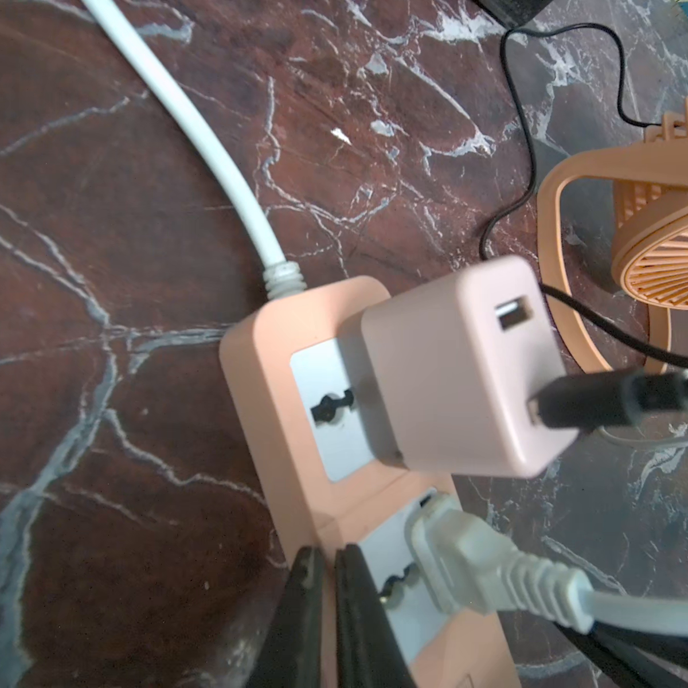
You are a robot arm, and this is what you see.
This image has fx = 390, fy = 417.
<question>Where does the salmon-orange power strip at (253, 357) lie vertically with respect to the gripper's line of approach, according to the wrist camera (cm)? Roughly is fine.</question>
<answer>Up: 4 cm.</answer>
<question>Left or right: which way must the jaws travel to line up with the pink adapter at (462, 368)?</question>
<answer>Right.</answer>
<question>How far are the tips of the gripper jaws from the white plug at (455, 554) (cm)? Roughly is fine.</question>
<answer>Approx. 3 cm.</answer>
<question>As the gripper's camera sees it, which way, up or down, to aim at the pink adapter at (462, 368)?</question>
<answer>Up.</answer>
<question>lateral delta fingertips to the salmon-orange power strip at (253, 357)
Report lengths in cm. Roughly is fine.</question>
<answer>Left: 2 cm.</answer>
